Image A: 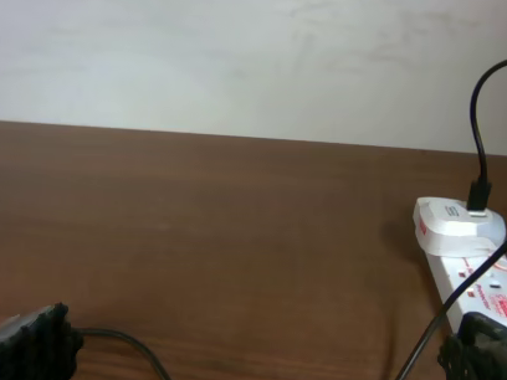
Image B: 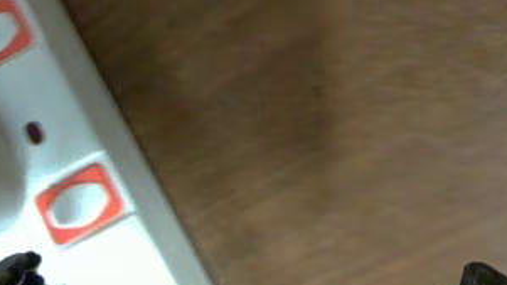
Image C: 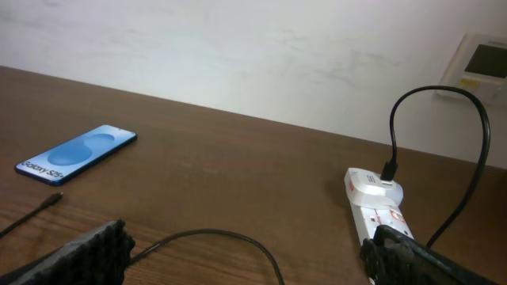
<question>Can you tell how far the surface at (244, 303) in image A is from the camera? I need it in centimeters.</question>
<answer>33.3</answer>
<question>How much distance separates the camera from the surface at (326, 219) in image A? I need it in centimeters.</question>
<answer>44.2</answer>
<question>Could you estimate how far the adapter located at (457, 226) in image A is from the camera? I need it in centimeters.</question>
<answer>33.6</answer>
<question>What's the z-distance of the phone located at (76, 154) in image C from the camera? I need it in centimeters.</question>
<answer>38.2</answer>
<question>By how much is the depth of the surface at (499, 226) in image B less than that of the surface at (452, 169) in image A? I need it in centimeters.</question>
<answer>40.6</answer>
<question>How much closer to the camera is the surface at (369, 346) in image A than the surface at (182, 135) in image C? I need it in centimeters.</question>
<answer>20.4</answer>
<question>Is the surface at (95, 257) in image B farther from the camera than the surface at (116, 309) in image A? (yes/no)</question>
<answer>No</answer>
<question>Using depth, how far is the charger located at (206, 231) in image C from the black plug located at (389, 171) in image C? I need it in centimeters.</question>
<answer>25.8</answer>
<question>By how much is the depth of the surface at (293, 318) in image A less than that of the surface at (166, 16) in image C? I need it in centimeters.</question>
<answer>23.4</answer>
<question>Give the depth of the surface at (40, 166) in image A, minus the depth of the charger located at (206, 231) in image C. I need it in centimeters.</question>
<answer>22.7</answer>
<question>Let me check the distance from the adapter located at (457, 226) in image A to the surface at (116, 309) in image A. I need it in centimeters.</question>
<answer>28.9</answer>
